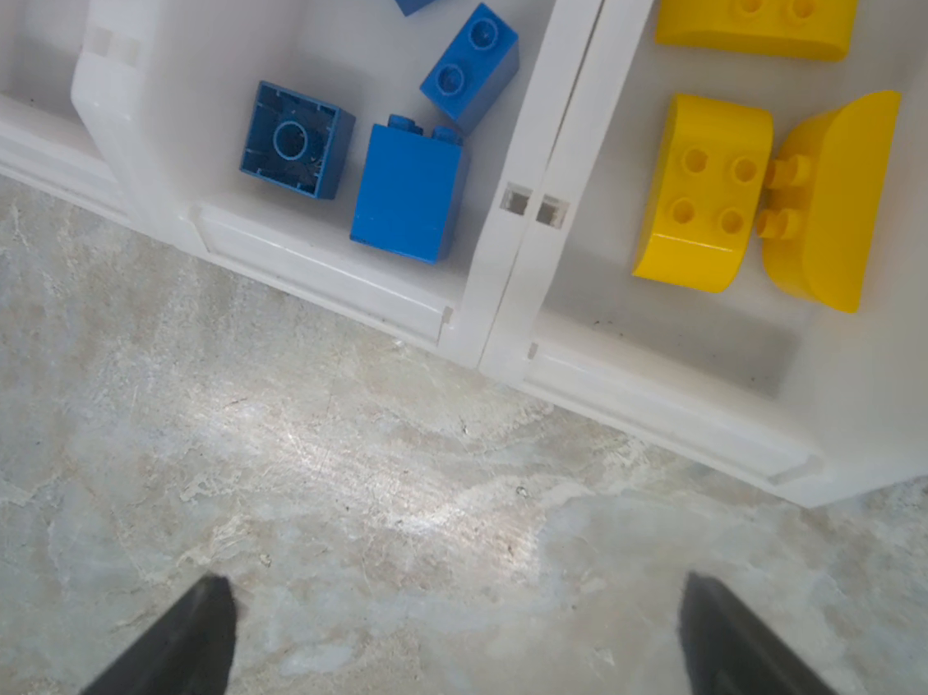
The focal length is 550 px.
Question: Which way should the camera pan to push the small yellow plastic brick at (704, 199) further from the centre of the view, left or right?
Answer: left

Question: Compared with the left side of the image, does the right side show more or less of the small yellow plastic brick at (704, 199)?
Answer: more

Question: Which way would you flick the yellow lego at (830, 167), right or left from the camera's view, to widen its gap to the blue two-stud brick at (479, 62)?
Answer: right

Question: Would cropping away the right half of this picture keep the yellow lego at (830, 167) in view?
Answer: no

